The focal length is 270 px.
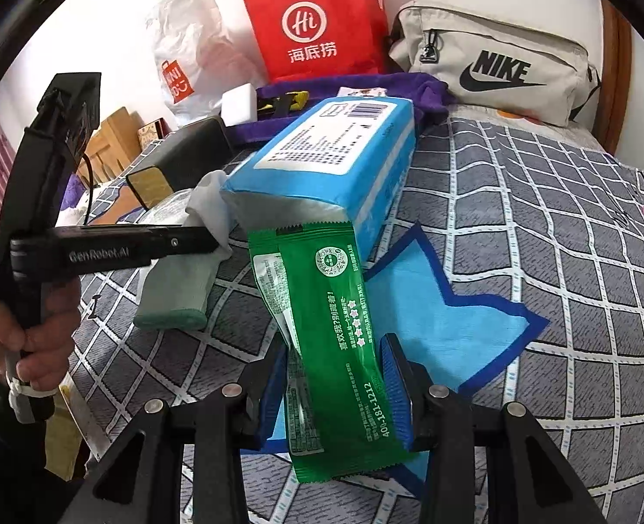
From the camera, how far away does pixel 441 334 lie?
0.390 ft

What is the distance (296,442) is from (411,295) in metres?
0.10

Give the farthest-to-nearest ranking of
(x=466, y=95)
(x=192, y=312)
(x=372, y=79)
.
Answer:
(x=372, y=79) > (x=466, y=95) > (x=192, y=312)

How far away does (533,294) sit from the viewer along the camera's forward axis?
0.11 m

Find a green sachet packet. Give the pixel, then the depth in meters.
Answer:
(330, 332), 0.111 meters

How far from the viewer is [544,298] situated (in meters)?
0.11

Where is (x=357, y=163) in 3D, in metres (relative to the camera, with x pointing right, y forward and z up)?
(0.019, 0.137, 0.054)

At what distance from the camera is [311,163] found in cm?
14.4

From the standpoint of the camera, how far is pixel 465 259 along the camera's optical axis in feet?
0.47

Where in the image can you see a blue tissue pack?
(330, 159)

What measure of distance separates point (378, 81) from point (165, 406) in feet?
1.54

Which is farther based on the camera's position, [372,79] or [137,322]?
[372,79]

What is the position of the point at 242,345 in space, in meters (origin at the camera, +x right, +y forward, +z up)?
(-0.046, 0.143, -0.047)

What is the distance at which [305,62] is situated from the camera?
0.39m

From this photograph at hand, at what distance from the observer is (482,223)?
153 millimetres

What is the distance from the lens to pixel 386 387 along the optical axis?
0.319 feet

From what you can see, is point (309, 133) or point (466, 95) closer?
point (309, 133)

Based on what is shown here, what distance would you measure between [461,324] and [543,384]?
56mm

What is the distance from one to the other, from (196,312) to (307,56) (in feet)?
1.52
